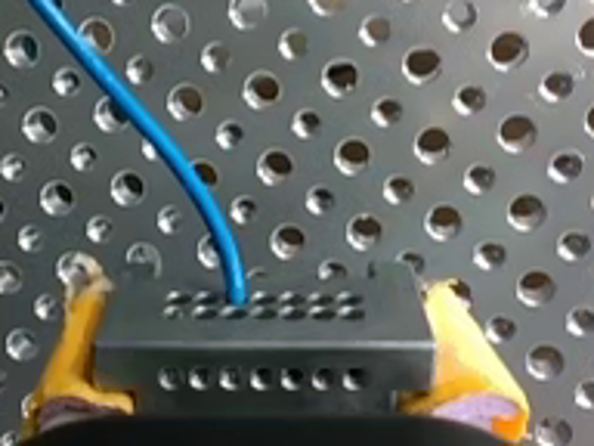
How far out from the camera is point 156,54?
0.763 feet

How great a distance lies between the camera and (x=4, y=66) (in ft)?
0.779

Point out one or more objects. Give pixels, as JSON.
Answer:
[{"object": "blue cable", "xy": [97, 60]}, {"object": "black connector", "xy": [264, 342]}]

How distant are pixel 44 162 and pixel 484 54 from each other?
0.116m

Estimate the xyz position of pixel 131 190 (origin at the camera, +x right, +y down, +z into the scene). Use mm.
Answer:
(-45, -9, 249)

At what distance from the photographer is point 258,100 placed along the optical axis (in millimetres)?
237

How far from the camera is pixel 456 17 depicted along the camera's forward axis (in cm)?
22.6

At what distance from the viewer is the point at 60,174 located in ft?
0.802

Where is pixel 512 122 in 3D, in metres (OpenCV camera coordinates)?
(0.053, -0.025, 0.233)

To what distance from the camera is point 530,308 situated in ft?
0.792

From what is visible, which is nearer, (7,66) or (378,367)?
(378,367)

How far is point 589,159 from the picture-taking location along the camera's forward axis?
22.9 centimetres

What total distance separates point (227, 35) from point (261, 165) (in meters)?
0.034

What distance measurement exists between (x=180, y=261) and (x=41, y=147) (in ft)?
0.157

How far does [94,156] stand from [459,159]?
95 millimetres

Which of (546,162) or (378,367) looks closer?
(378,367)

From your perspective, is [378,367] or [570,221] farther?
[570,221]

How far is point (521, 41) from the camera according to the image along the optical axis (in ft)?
0.738
